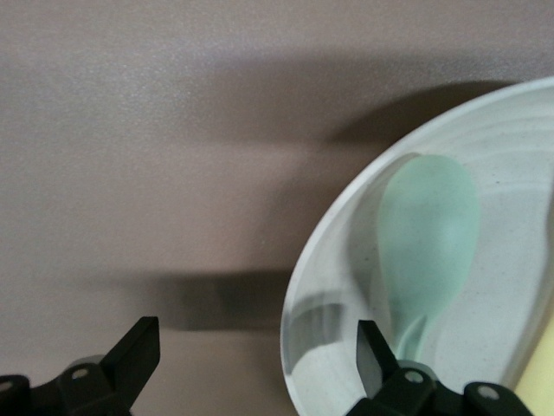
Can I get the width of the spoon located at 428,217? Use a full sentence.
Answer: The spoon located at 428,217 has a width of 4 cm.
